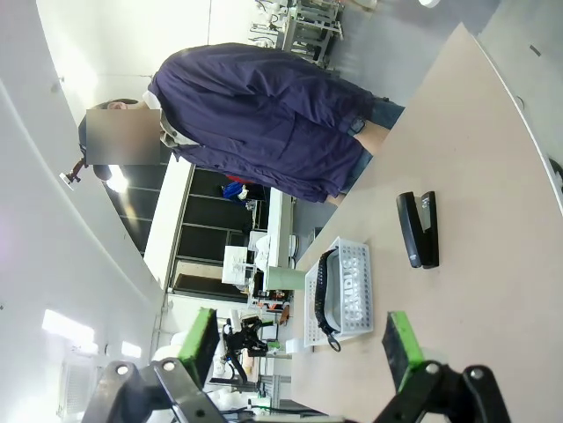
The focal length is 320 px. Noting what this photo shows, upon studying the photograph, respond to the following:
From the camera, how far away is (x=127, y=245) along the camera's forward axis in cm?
335.0

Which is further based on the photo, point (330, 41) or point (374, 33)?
point (330, 41)

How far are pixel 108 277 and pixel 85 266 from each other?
0.481 m

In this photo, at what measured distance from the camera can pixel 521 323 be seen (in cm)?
25.8

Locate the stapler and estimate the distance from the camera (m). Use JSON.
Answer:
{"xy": [418, 227], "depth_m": 0.446}

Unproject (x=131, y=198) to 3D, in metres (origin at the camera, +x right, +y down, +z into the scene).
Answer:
(-2.514, -0.318, 4.950)

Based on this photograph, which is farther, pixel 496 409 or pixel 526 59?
pixel 526 59

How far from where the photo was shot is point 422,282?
468 mm

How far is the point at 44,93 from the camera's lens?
5.080 ft

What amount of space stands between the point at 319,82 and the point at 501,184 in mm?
503

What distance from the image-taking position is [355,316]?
62.6 centimetres

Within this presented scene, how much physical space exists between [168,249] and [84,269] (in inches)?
92.59

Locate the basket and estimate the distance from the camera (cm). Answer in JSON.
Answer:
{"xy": [360, 300], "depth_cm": 64.2}

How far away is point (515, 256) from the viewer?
28.6 centimetres

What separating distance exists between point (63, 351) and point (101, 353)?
2.344ft

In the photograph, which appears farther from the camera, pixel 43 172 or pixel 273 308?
pixel 273 308

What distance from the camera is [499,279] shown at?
306mm

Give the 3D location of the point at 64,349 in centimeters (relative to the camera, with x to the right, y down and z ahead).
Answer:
(-172.2, 104.4, 196.7)

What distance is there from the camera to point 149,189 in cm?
501.7
